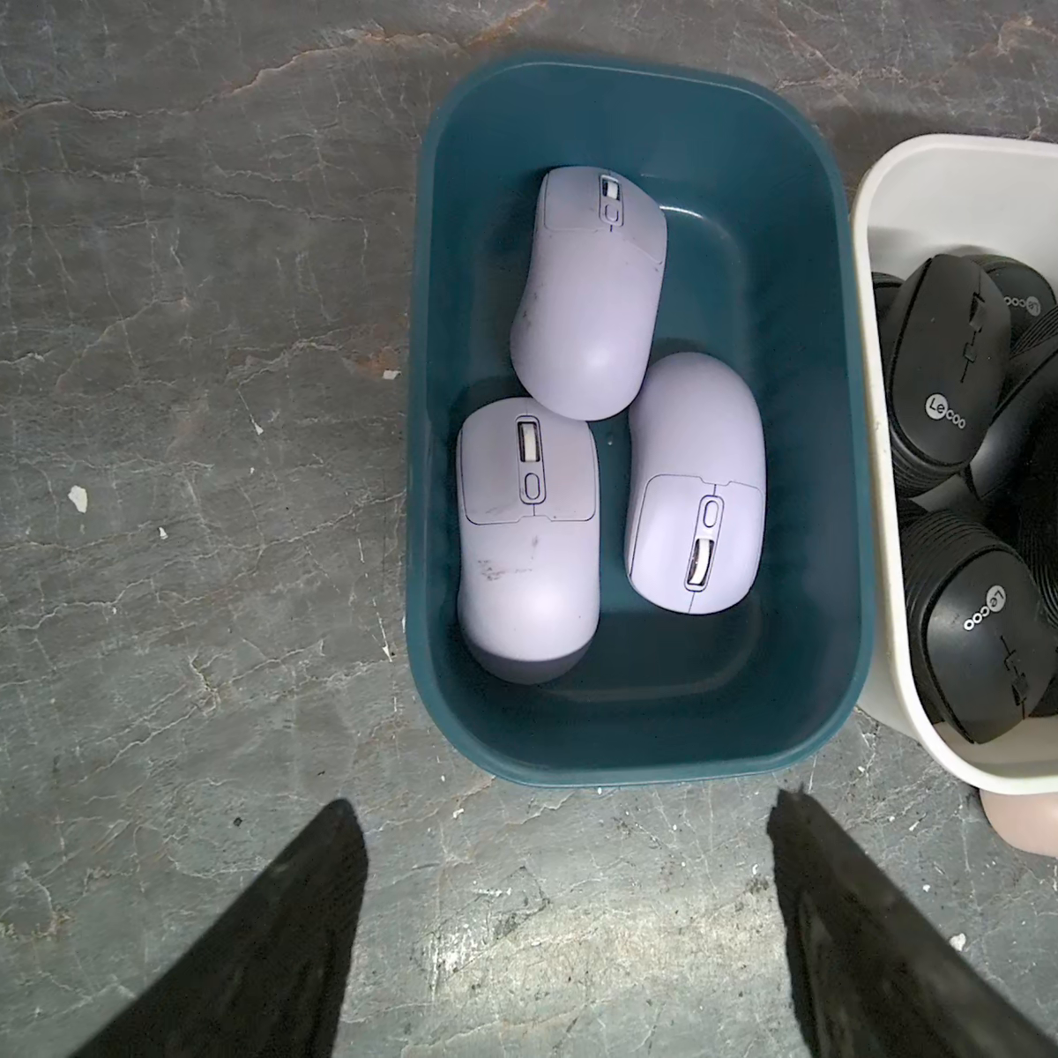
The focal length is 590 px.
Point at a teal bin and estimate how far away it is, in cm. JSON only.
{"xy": [727, 692], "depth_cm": 25.6}
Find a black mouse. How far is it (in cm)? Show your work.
Location: (945, 321)
Opposite edges: (937, 255), (958, 469)
Size in the image = sqrt((958 - 937)**2 + (469 - 255)**2) = 215 px
True size ~ 8.5 cm
Distance = focal length * true size / size in the image = 590 * 8.5 / 215 = 23.3 cm
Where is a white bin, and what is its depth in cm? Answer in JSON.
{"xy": [1045, 204], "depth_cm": 27.6}
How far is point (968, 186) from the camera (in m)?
0.268
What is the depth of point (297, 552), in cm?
24.8
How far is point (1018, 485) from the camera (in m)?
0.259
